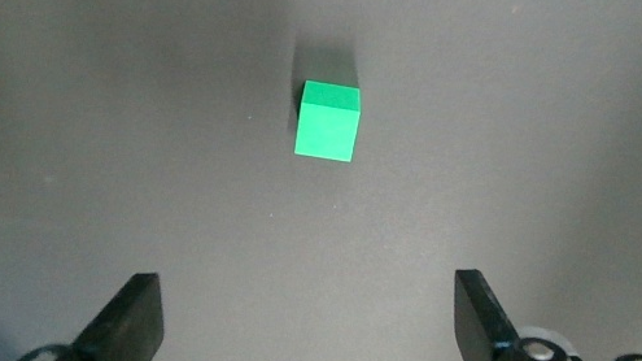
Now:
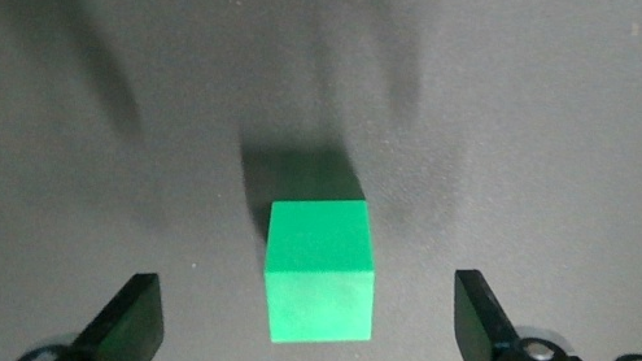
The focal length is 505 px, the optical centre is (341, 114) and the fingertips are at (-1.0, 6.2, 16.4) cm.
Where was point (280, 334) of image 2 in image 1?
[301, 148]
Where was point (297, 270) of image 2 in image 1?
[318, 104]
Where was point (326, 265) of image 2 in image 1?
[333, 105]
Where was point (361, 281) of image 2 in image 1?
[352, 116]
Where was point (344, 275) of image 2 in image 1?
[343, 112]
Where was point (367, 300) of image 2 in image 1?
[353, 131]
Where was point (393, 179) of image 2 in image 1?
[377, 74]
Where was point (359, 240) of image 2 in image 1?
[353, 98]
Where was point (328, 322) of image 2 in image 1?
[329, 144]
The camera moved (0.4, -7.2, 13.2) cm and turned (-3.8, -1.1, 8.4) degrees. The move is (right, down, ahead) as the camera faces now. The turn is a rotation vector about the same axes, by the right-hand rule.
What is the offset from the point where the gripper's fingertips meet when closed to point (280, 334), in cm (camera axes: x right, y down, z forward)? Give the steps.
Match in image 1: (301, 148)
Lens distortion: small
With the camera's turn undone = (301, 148) rotated by (3.8, 1.1, -8.4) degrees = (314, 119)
Parallax in y = 119 - 334 = -215 px
Pixels from centre = 119 - 114 = 5 px
Depth = (focal length * move down - pixels from centre * move ahead) / parallax = (505 * (-7.2) - 5 * 13.2) / (-215) = (-3636 - 66) / (-215) = -3702 / (-215) = 17.2 cm
Right of the camera = (x - centre x) * depth / focal length = (280 - 341) * 17.2 / 505 = -2.1 cm
Down from the camera = (y - centre y) * depth / focal length = (334 - 114) * 17.2 / 505 = 7.5 cm
From the fingertips = (right, down, depth) - fingertips = (-2.1, 7.5, 17.2) - (-1.0, 6.2, 16.4) = (-1.1, 1.3, 0.8) cm
Between the fingers? maybe
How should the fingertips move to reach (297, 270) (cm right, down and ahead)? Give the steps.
Match in image 1: (318, 104)
Lens distortion: small
With the camera's turn undone = (318, 104) rotated by (3.8, 1.1, -8.4) degrees = (324, 73)
Parallax in y = 73 - 270 = -197 px
Pixels from centre = 73 - 114 = -41 px
Depth = (focal length * move down - pixels from centre * move ahead) / parallax = (505 * (-7.2) - (-41) * 13.2) / (-197) = (-3636 - (-541.2)) / (-197) = -3094.8 / (-197) = 15.7 cm
Right of the camera = (x - centre x) * depth / focal length = (297 - 341) * 15.7 / 505 = -1.4 cm
Down from the camera = (y - centre y) * depth / focal length = (270 - 114) * 15.7 / 505 = 4.8 cm
From the fingertips = (right, down, depth) - fingertips = (-1.4, 4.8, 15.7) - (-1.0, 6.2, 16.4) = (-0.4, -1.4, -0.7) cm
Between the fingers? maybe
